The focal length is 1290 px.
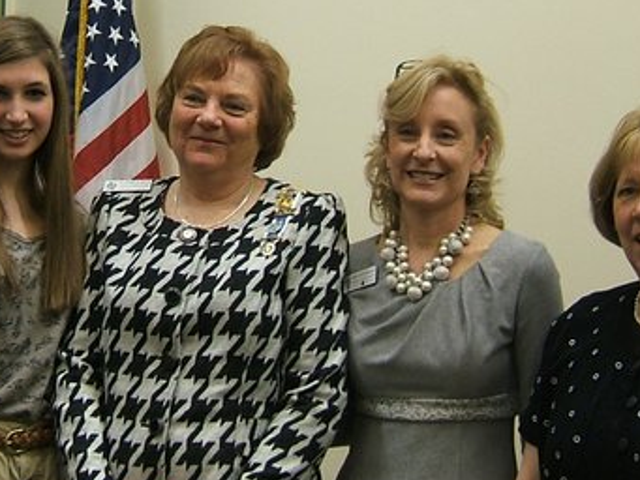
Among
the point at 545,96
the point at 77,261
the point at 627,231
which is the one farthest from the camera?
the point at 545,96

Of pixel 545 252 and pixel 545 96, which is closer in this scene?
pixel 545 252

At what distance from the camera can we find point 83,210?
2231 mm

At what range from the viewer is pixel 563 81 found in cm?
250

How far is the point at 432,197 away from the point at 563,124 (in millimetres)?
563

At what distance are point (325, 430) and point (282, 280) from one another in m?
0.24

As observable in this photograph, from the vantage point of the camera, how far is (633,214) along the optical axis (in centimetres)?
177

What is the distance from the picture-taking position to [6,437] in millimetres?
2058

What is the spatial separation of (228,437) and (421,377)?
0.31m

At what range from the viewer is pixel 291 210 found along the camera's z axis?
2.07m

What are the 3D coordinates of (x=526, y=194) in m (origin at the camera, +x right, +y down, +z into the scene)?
(0.40, -0.09, 2.56)

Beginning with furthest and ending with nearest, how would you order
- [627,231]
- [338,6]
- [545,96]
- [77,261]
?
[338,6]
[545,96]
[77,261]
[627,231]

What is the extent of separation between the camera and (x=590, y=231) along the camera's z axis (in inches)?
96.0

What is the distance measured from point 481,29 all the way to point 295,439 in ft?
3.53

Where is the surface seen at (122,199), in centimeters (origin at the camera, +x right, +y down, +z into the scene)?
(-34, -7, 218)

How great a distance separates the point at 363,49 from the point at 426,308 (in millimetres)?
1058

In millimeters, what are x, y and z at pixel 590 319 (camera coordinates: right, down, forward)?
(389, 116, 1903)

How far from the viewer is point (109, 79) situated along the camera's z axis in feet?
11.0

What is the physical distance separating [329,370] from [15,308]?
524 mm

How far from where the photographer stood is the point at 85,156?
3299mm

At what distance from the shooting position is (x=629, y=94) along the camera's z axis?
93.8 inches

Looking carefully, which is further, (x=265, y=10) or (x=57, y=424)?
(x=265, y=10)

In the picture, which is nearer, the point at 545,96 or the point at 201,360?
the point at 201,360
